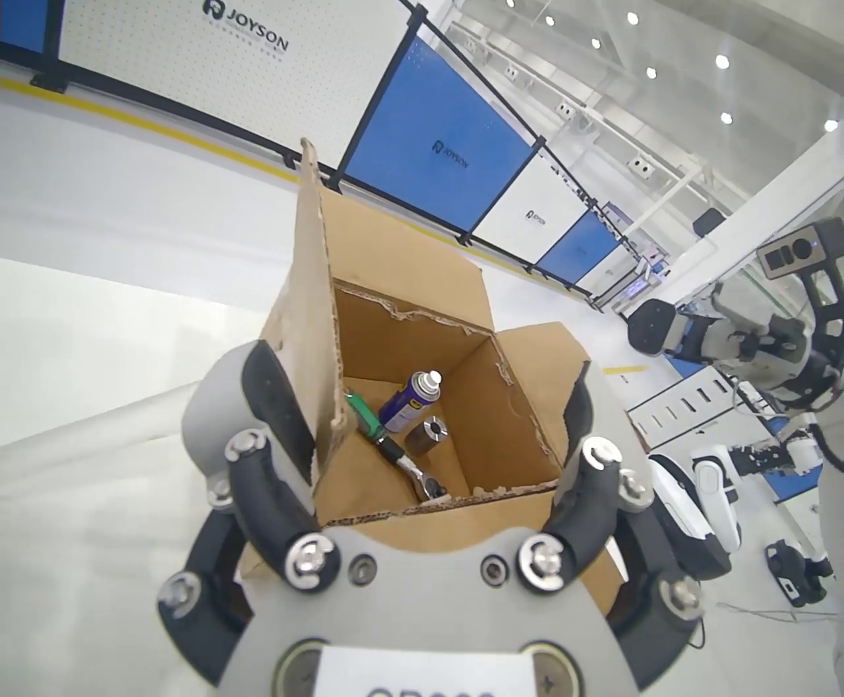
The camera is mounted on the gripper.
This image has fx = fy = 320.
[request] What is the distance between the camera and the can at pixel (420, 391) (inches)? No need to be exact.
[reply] 16in.
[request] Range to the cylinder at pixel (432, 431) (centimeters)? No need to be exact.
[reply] 43cm.
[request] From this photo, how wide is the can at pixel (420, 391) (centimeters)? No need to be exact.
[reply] 4cm.
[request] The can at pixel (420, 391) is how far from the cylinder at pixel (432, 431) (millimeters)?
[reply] 74mm.
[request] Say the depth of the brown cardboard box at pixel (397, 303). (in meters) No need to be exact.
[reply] 0.38m.
